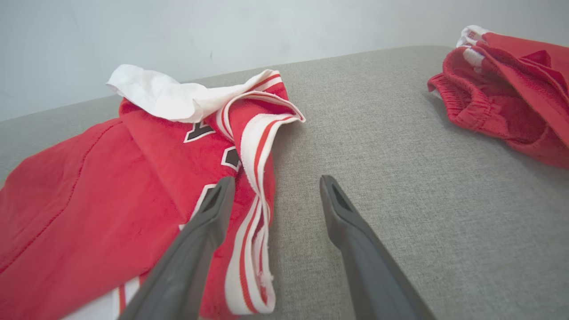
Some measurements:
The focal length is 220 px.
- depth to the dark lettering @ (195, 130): 17cm
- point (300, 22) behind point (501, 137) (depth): 32cm
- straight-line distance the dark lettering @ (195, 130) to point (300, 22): 45cm
